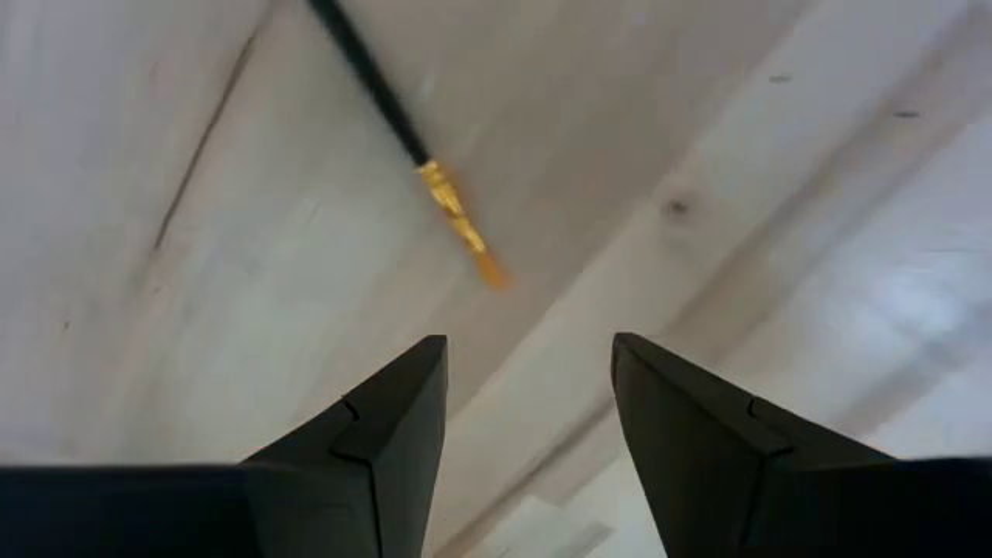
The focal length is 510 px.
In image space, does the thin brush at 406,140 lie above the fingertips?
yep
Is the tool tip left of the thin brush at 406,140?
nope
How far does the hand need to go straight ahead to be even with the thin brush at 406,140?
2 cm
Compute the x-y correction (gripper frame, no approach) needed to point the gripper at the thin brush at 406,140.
3 cm left, 4 cm up
